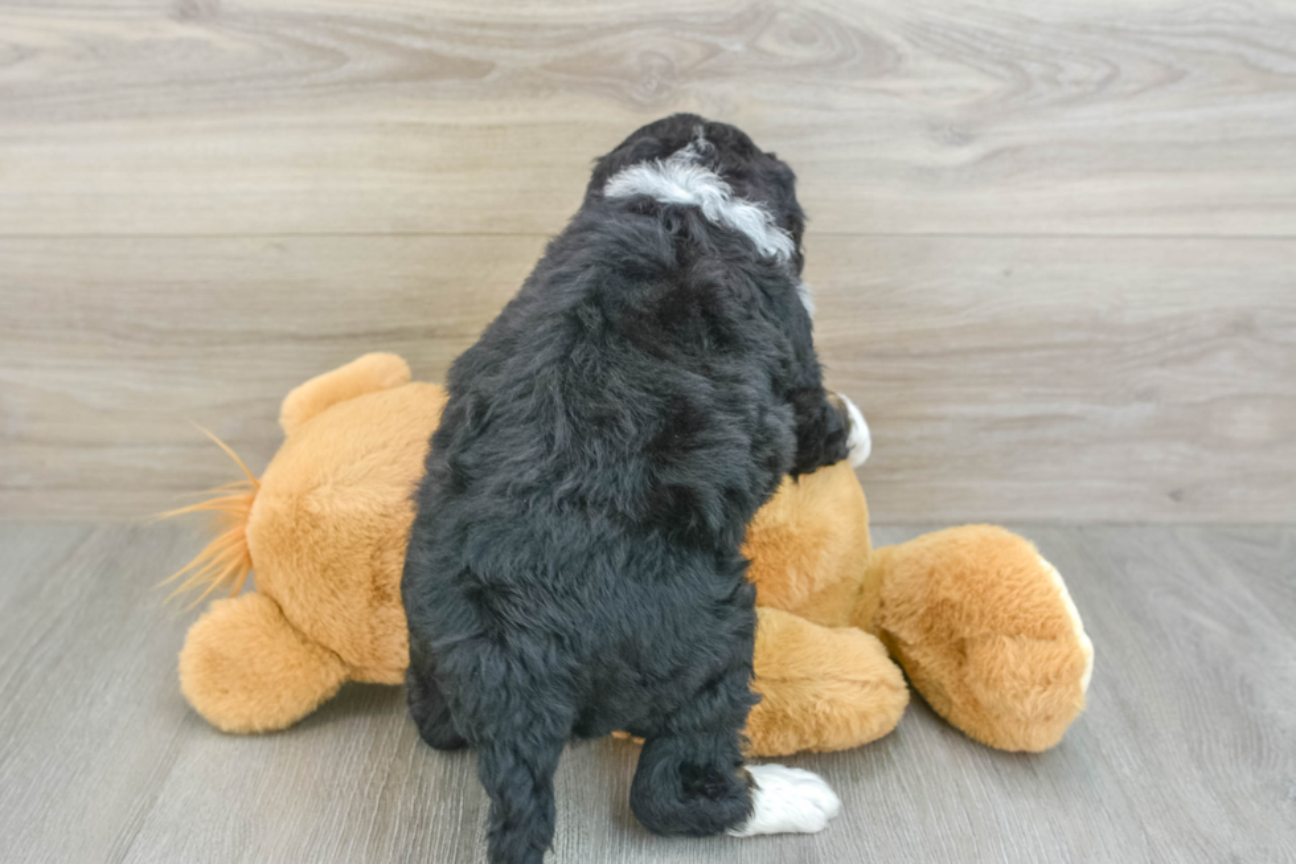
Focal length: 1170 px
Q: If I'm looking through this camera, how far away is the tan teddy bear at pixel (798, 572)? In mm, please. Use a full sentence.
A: From the viewpoint of this photo, the tan teddy bear at pixel (798, 572) is 596 mm away.
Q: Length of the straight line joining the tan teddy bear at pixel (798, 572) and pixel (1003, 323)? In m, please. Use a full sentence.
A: The actual distance between the tan teddy bear at pixel (798, 572) and pixel (1003, 323) is close to 0.263 m.
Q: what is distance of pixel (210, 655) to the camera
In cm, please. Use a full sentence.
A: Seen from the camera, pixel (210, 655) lies at a depth of 58.6 cm.
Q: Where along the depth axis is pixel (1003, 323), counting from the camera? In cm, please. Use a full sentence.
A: From the lens, pixel (1003, 323) is about 75.6 cm away.
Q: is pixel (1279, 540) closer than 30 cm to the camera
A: nope
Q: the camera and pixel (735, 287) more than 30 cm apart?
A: yep
